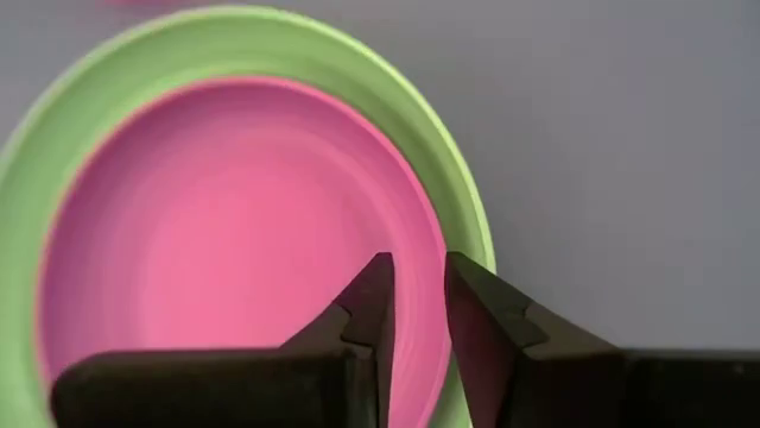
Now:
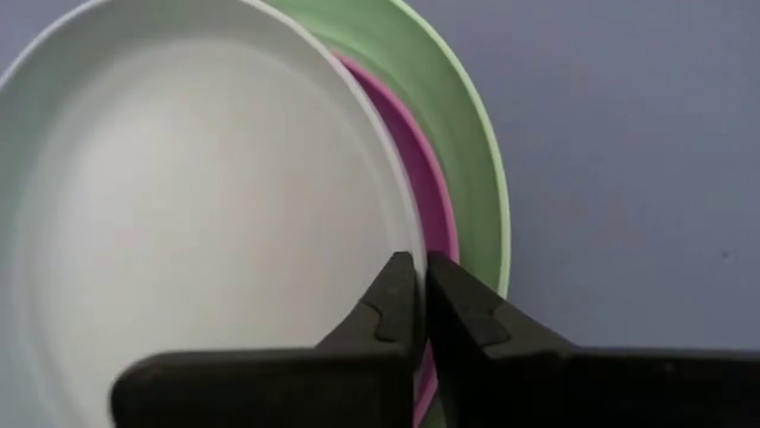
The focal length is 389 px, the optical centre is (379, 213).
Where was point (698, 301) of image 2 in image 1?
[654, 290]
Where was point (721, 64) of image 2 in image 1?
[664, 74]
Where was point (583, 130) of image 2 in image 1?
[549, 147]
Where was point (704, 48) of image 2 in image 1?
[650, 58]
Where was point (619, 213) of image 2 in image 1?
[585, 221]
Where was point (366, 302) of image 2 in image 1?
on the gripper
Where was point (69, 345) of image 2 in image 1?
hidden
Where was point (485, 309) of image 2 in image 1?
on the gripper
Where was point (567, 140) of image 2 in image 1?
[535, 158]
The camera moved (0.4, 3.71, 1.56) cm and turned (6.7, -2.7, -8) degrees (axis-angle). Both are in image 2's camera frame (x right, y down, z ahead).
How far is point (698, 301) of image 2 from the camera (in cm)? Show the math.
Match in image 1: (654, 290)
Lens distortion: small
With the camera's turn undone = (654, 290) rotated by (-6.7, 2.7, 8) degrees = (676, 384)
Disparity in y = 384 - 301 = 83 px
Pixels from centre = 384 - 213 = 171 px
Depth = (focal length · move down - pixels from centre · move ahead) / disparity = (389 · 3.71 - 171 · 1.56) / 83 = (1443.19 - 266.76) / 83 = 1176.43 / 83 = 14.2 cm
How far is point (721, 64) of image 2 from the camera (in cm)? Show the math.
Match in image 1: (664, 74)
Lens distortion: small
With the camera's turn undone = (664, 74) rotated by (-6.7, 2.7, 8) degrees = (698, 161)
Disparity in y = 161 - 64 = 97 px
Pixels from centre = 161 - 213 = -52 px
Depth = (focal length · move down - pixels from centre · move ahead) / disparity = (389 · 3.71 - (-52) · 1.56) / 97 = (1443.19 - (-81.12)) / 97 = 1524.31 / 97 = 15.7 cm
